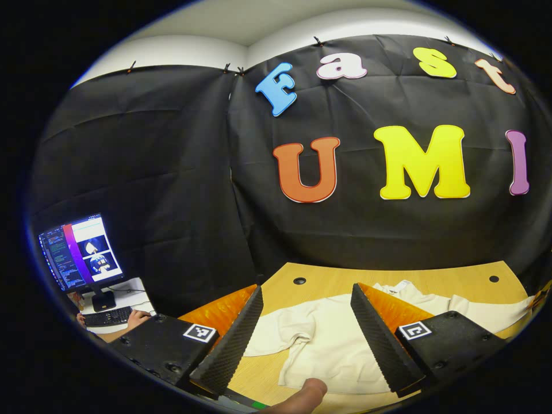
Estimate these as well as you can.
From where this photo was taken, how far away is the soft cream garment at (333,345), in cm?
Measured from the camera, the soft cream garment at (333,345) is 32.1 centimeters away.

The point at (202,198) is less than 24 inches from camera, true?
Nope.

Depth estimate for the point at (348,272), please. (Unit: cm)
The distance between the lens and the point at (348,272) is 66.6 centimeters.

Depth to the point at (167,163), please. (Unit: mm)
The point at (167,163) has a depth from the camera of 766 millimeters.

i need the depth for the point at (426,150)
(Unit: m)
Looking through the camera, the point at (426,150) is about 0.419 meters away.

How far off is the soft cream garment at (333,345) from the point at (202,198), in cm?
The segment joining the point at (202,198) and the soft cream garment at (333,345) has a length of 87.4 centimeters.

